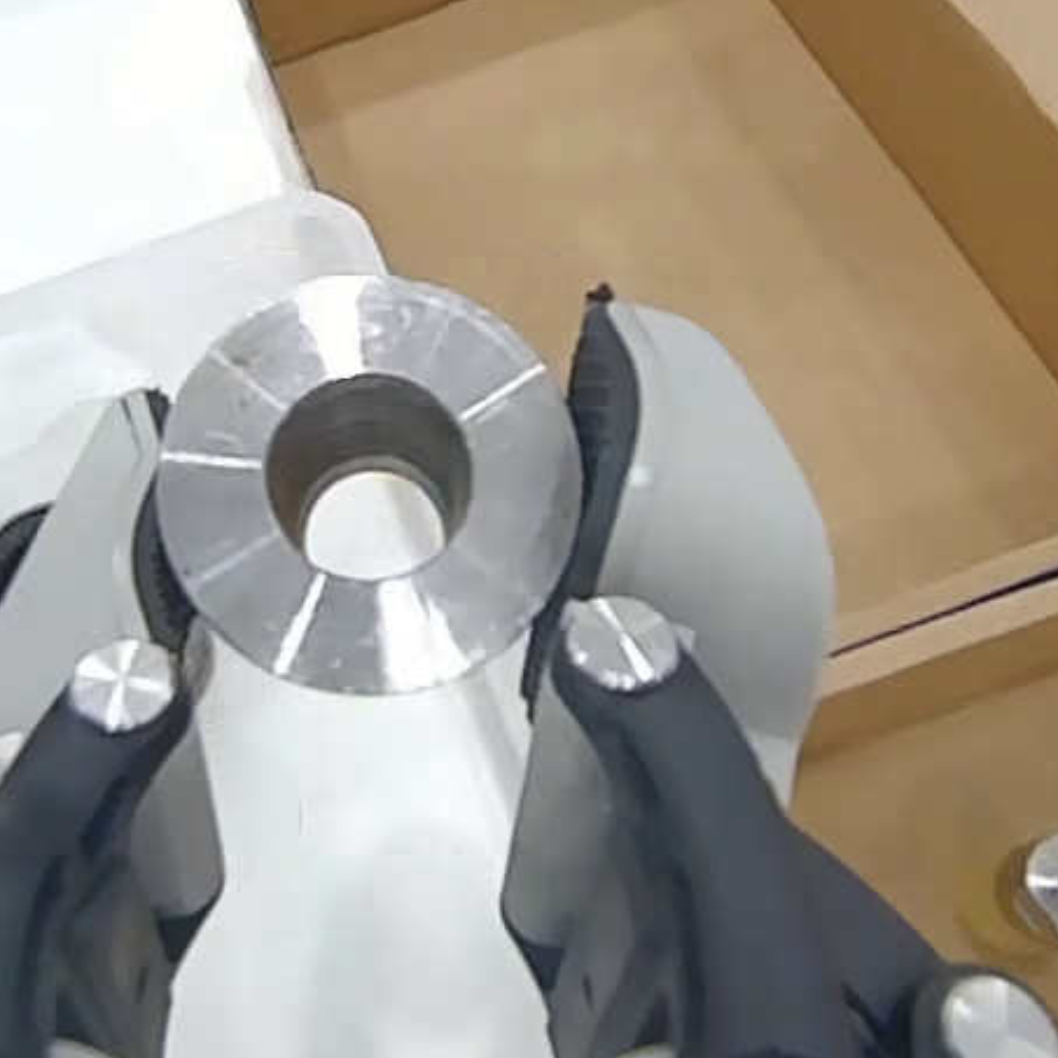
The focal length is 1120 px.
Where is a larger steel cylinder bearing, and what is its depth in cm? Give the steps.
Pixel: (475, 395)
Opposite edges: (320, 688), (416, 283)
Size in pixels = sqrt((416 - 320)**2 + (688 - 283)**2) = 416 px
True size ~ 4.2 cm
Distance from the camera = focal length * true size / size in pixels = 1120 * 4.2 / 416 = 11.3 cm
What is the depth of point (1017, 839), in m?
0.292
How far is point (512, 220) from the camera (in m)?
0.413
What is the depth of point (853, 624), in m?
0.264
